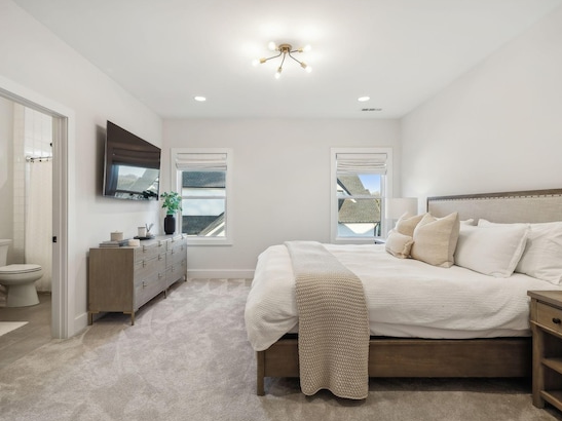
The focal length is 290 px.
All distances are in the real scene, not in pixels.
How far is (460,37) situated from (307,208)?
2854mm

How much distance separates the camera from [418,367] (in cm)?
184

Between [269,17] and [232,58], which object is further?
[232,58]

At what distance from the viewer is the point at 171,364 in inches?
83.5

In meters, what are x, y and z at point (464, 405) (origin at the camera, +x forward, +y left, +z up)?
(1.75, -1.07, -1.14)

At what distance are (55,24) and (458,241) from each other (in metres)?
3.73

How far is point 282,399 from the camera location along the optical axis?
1.75 meters

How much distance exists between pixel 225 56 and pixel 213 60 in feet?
0.46

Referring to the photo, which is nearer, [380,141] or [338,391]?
[338,391]

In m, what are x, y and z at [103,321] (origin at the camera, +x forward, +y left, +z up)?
(2.90, 1.81, -1.13)

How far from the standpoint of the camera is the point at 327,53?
275 centimetres

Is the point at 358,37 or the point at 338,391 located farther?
the point at 358,37

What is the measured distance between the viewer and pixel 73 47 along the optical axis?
257 cm

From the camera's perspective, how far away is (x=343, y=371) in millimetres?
1717

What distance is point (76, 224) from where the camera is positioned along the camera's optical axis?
8.71 feet

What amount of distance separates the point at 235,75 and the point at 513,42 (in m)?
2.55

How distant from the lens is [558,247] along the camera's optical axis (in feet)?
6.51

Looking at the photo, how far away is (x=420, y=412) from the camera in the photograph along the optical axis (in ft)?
5.50

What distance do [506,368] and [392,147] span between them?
3565 mm

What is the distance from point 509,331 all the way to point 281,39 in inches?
107

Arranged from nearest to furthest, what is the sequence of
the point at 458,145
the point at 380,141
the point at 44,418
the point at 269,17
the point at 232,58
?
the point at 44,418, the point at 269,17, the point at 232,58, the point at 458,145, the point at 380,141

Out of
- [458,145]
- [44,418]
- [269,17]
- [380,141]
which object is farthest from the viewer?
[380,141]

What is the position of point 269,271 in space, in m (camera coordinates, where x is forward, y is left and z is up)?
(2.09, 0.08, -0.44)
